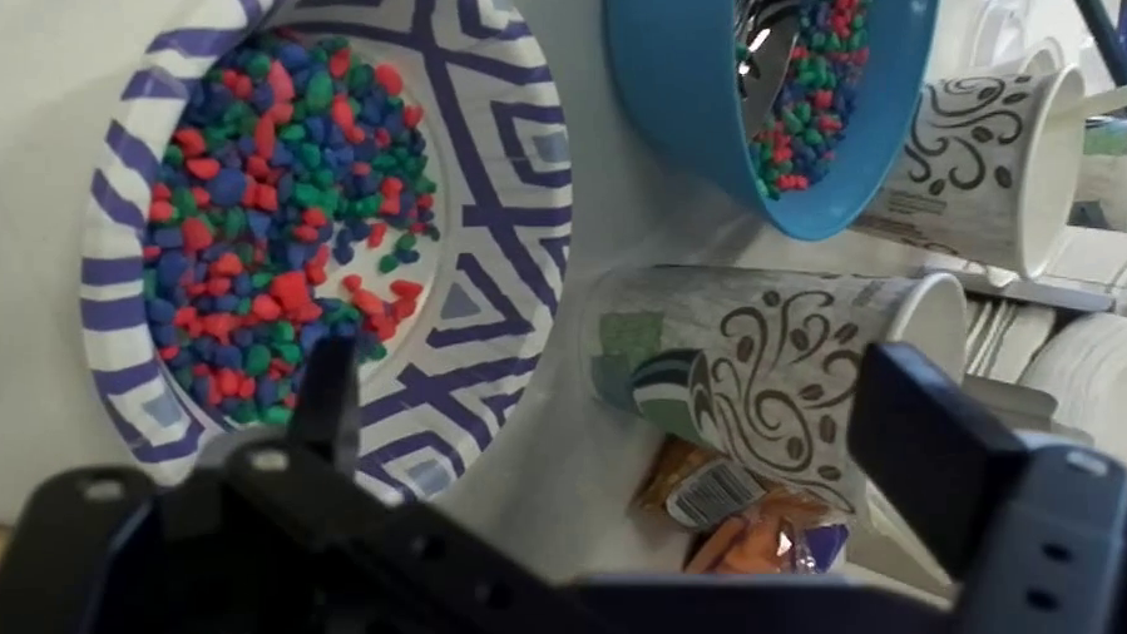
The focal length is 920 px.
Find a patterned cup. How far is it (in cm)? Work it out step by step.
Location: (722, 347)
Opposite edges: (769, 478), (775, 272)
Size in the image = √((775 − 769)² + (478 − 272)²) = 206 px
Real size ≈ 7.0 cm
Depth = focal length × real size / size in the image = 920 × 7.0 / 206 = 31.3 cm
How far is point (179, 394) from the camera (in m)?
0.218
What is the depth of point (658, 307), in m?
0.334
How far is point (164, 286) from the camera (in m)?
0.207
